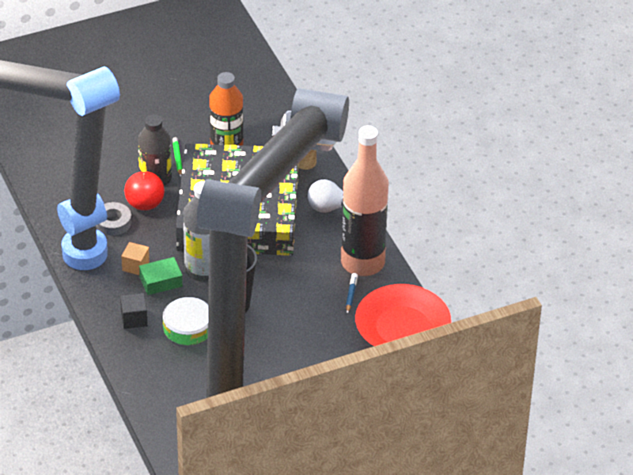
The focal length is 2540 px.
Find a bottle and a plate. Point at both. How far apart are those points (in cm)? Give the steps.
Bottle: pixel (155, 149), depth ≈ 446.1 cm
Plate: pixel (399, 313), depth ≈ 431.4 cm
Offset across the image ≈ 51.0 cm
Depth offset = 446.1 - 431.4 = 14.7 cm
Total distance = √(offset across the image² + depth offset²) = √(51.0² + 14.7²) = 53.1 cm
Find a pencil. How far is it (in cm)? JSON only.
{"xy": [177, 155], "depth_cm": 457.6}
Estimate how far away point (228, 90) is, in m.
4.51
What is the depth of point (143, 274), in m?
4.34
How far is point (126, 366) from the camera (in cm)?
422.3
